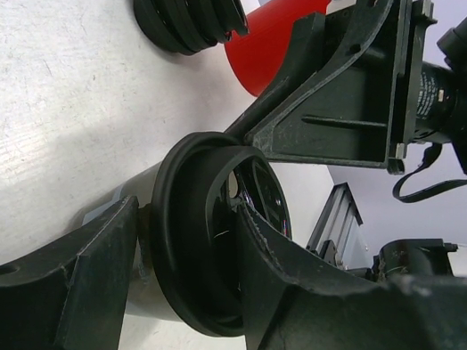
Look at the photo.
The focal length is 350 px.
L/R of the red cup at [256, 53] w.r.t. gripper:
right
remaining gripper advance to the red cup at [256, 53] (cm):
29.9
